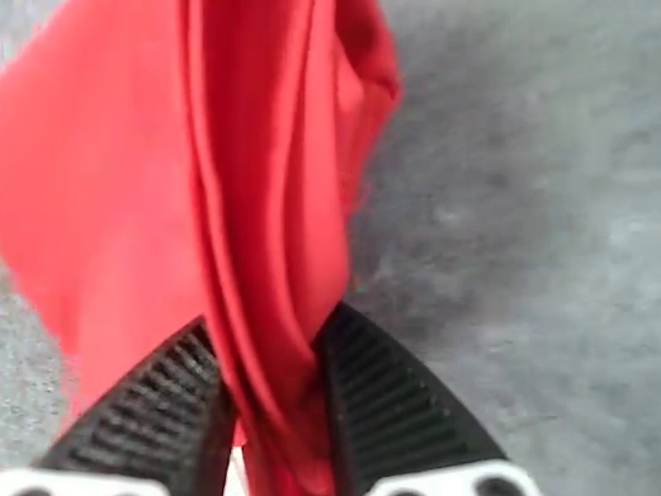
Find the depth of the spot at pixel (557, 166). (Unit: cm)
17.5
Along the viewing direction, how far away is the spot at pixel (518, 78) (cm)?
17.1
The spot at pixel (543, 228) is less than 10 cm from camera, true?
nope
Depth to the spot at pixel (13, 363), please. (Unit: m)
0.242
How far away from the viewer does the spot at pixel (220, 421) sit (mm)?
100
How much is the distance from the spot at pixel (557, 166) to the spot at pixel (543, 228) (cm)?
1.9
